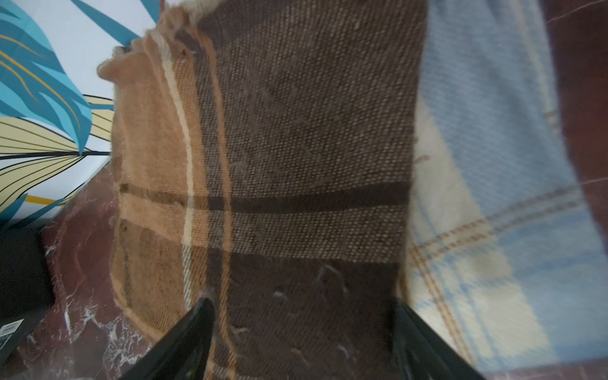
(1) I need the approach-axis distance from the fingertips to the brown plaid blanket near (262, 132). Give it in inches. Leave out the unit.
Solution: 2.0
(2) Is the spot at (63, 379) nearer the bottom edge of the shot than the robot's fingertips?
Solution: yes
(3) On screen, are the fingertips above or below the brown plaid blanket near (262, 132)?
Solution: below
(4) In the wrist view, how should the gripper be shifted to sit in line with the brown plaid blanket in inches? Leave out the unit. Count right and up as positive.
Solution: (-0.8, 2.4)
